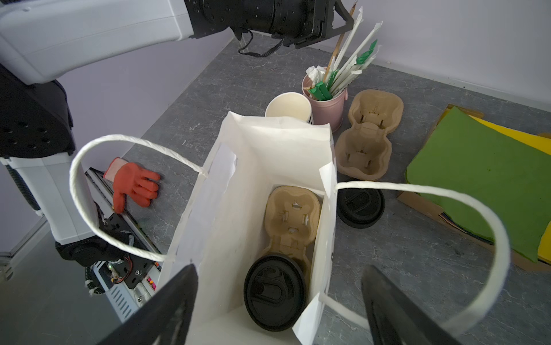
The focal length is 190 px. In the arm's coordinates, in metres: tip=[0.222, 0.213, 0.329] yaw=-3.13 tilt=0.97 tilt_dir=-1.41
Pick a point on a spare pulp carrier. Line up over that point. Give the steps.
Spare pulp carrier: at (369, 134)
Where the gripper would land: (312, 275)
Gap right in the picture: about 0.145 m
Gap up in the picture: about 0.243 m
Picture right, in the arm's axes = (cos(yaw), sin(yaw)) = (cos(-3.13), sin(-3.13)) = (-1.000, -0.012)
Picture up, in the arm's axes = (-sin(yaw), cos(yaw)) = (0.012, -1.000)
Move = gap right * picture right + gap up * picture up = 0.145 * (-1.000, -0.012) + 0.243 * (0.012, -1.000) = (-0.142, -0.245) m
New position = tip + move = (0.222, 0.213) + (-0.142, -0.245) = (0.080, -0.032) m
Distance to move = sqrt((-0.142)^2 + (-0.245)^2) = 0.283 m
Already lined up (within 0.02 m)? 0.283 >= 0.02, so no
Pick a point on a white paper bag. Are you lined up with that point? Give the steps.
White paper bag: at (268, 143)
Where the gripper would land: (312, 275)
Gap right in the picture: about -0.030 m
Gap up in the picture: about 0.140 m
Picture right, in the arm's axes = (cos(yaw), sin(yaw)) = (cos(-3.13), sin(-3.13)) = (-1.000, -0.012)
Picture up, in the arm's axes = (-sin(yaw), cos(yaw)) = (0.012, -1.000)
Move = gap right * picture right + gap up * picture up = -0.030 * (-1.000, -0.012) + 0.140 * (0.012, -1.000) = (0.032, -0.140) m
New position = tip + move = (0.222, 0.213) + (0.032, -0.140) = (0.254, 0.073) m
Distance to move = sqrt(0.032^2 + (-0.140)^2) = 0.144 m
Lined up (within 0.02 m)? 0.144 >= 0.02, so no
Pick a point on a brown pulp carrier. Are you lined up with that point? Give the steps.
Brown pulp carrier: at (292, 215)
Where the gripper would land: (312, 275)
Gap right in the picture: about -0.033 m
Gap up in the picture: about 0.107 m
Picture right, in the arm's axes = (cos(yaw), sin(yaw)) = (cos(-3.13), sin(-3.13)) = (-1.000, -0.012)
Picture up, in the arm's axes = (-sin(yaw), cos(yaw)) = (0.012, -1.000)
Move = gap right * picture right + gap up * picture up = -0.033 * (-1.000, -0.012) + 0.107 * (0.012, -1.000) = (0.034, -0.107) m
New position = tip + move = (0.222, 0.213) + (0.034, -0.107) = (0.256, 0.106) m
Distance to move = sqrt(0.034^2 + (-0.107)^2) = 0.112 m
Lined up (within 0.02 m)? 0.112 >= 0.02, so no
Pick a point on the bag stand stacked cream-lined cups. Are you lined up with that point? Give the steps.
Bag stand stacked cream-lined cups: at (287, 105)
Where the gripper would land: (312, 275)
Gap right in the picture: about -0.016 m
Gap up in the picture: about 0.285 m
Picture right, in the arm's axes = (cos(yaw), sin(yaw)) = (cos(-3.13), sin(-3.13)) = (-1.000, -0.012)
Picture up, in the arm's axes = (-sin(yaw), cos(yaw)) = (0.012, -1.000)
Move = gap right * picture right + gap up * picture up = -0.016 * (-1.000, -0.012) + 0.285 * (0.012, -1.000) = (0.019, -0.285) m
New position = tip + move = (0.222, 0.213) + (0.019, -0.285) = (0.241, -0.072) m
Distance to move = sqrt(0.019^2 + (-0.285)^2) = 0.286 m
Lined up (within 0.02 m)? 0.286 >= 0.02, so no
